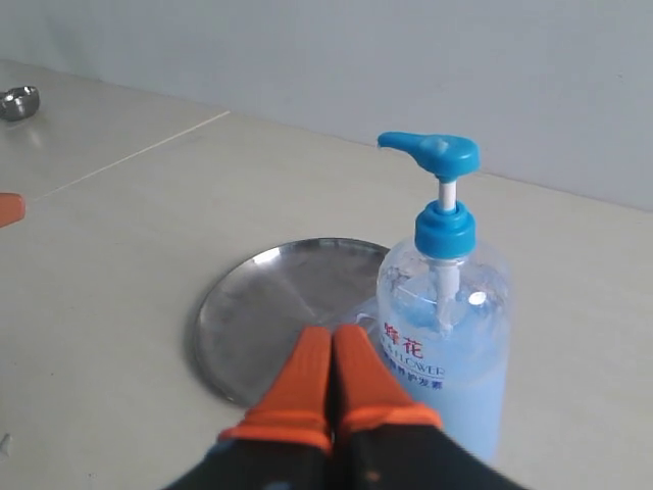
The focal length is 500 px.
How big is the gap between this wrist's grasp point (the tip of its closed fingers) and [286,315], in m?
0.44

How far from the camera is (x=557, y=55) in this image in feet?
2.02

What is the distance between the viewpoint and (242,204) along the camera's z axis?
0.77 metres

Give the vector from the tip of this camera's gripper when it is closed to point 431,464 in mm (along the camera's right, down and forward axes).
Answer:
(12, -3, -55)

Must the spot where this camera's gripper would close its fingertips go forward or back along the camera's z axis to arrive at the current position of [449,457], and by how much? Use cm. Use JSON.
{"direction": "back", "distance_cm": 5.3}

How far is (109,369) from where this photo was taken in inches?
20.57

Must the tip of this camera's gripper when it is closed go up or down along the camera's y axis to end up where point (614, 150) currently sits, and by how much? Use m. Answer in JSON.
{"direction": "up", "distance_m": 0.126}

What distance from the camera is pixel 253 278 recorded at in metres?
0.61

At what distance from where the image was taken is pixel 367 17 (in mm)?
760

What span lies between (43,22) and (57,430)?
1358 mm

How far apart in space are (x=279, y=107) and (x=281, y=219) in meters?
0.35

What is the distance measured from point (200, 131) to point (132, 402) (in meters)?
0.66

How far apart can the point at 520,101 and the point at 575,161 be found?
4.22 inches

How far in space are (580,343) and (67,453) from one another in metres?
0.48

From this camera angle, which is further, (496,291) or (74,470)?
(74,470)

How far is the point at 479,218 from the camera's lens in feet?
2.19

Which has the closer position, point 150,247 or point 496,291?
point 496,291

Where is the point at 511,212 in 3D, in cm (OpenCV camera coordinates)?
(24.8, -1.7, 67.1)

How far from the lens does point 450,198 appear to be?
28.9cm

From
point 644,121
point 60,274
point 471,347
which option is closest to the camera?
point 471,347

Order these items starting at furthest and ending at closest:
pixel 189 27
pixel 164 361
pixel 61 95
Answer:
pixel 61 95
pixel 189 27
pixel 164 361

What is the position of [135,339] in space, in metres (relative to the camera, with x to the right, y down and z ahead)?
(-0.207, 0.125, 0.555)

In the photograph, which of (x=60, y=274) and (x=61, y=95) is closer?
(x=60, y=274)

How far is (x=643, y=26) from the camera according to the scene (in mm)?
543

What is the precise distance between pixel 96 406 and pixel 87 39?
1.15 m

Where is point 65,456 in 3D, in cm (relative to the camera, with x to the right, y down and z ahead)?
(-22.6, 20.2, 44.3)

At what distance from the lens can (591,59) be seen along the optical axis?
59.5 cm
